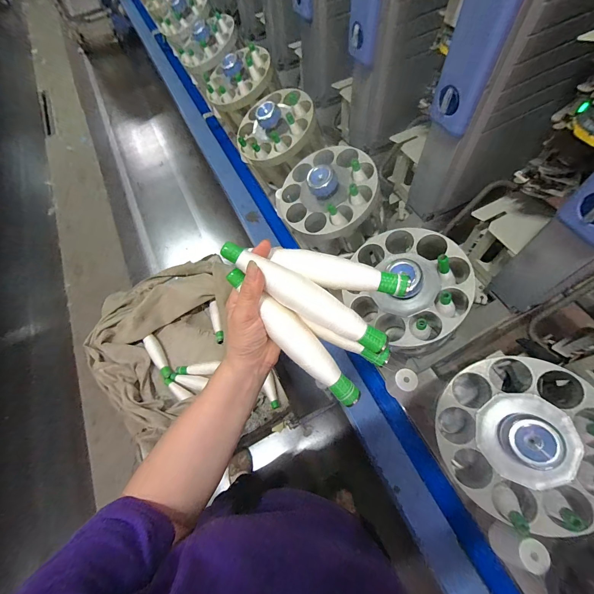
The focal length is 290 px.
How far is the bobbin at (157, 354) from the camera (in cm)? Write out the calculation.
Endpoints: (147, 336), (169, 378)
Physical size ≈ 14.2 cm
Size in pixels = sqrt((169 - 147)^2 + (378 - 336)^2) = 47 px
Depth = focal length * physical size / size in pixels = 290 * 14.2 / 47 = 87.6 cm
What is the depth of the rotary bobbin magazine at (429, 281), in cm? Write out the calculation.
Endpoints: (367, 240), (456, 329)
Physical size ≈ 26.8 cm
Size in pixels = sqrt((456 - 367)^2 + (329 - 240)^2) = 126 px
Depth = focal length * physical size / size in pixels = 290 * 26.8 / 126 = 61.7 cm
